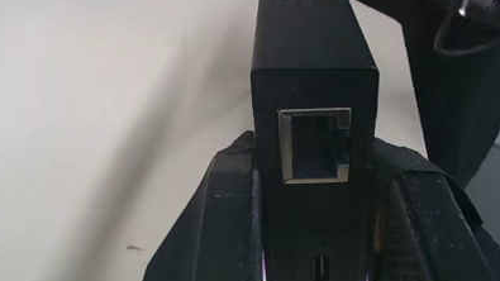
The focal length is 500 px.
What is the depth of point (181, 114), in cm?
29.1
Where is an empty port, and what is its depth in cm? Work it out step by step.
Location: (317, 147)
Edge pixels: (280, 146), (350, 146)
Size in the image = 350 - 280 = 70 px
Real size ≈ 1.1 cm
Distance from the camera = focal length × real size / size in the image = 500 × 1.1 / 70 = 7.9 cm
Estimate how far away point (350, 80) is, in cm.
7.8
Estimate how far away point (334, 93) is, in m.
0.078
